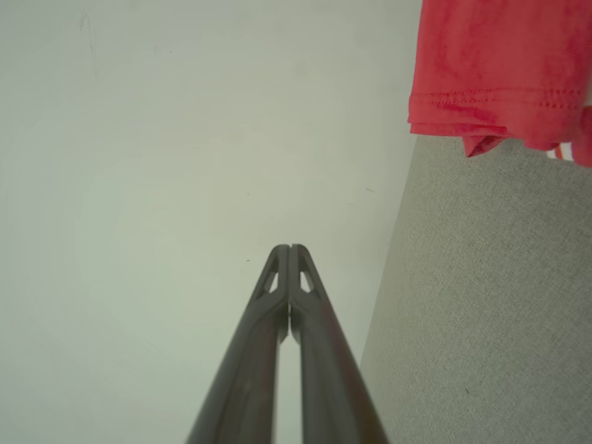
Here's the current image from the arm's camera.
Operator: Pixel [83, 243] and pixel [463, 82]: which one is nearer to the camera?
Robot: pixel [463, 82]
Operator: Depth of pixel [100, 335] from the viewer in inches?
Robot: 28.5 in
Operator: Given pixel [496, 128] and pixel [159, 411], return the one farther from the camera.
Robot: pixel [159, 411]
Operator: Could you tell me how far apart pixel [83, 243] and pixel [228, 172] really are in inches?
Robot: 13.3 in
